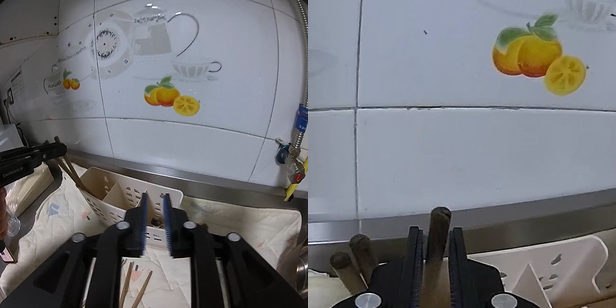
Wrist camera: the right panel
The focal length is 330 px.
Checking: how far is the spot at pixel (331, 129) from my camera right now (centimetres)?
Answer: approx. 23.0 cm
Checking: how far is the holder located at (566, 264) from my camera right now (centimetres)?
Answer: approx. 27.8 cm
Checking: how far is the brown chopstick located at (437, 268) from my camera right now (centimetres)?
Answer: approx. 11.6 cm
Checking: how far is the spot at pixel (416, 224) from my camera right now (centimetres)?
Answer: approx. 29.7 cm
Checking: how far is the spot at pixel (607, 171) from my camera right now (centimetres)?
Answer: approx. 37.8 cm
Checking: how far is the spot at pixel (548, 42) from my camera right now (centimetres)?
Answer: approx. 25.2 cm
